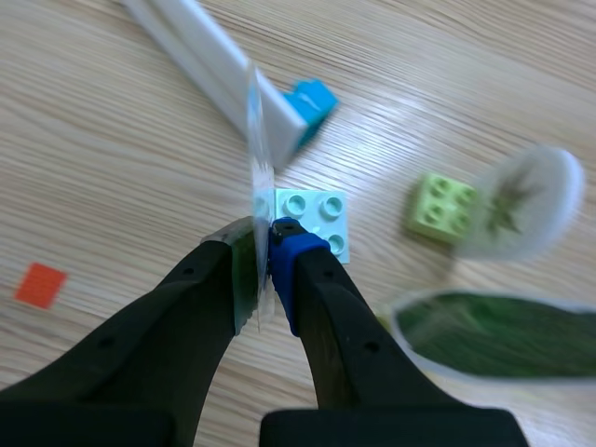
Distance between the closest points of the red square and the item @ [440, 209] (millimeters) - 192 mm
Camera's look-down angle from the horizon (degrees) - 77°
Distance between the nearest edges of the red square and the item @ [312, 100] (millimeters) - 141 mm
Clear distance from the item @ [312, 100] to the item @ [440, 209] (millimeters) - 66 mm
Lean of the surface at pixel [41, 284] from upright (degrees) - 90°
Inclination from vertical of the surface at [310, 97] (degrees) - 85°
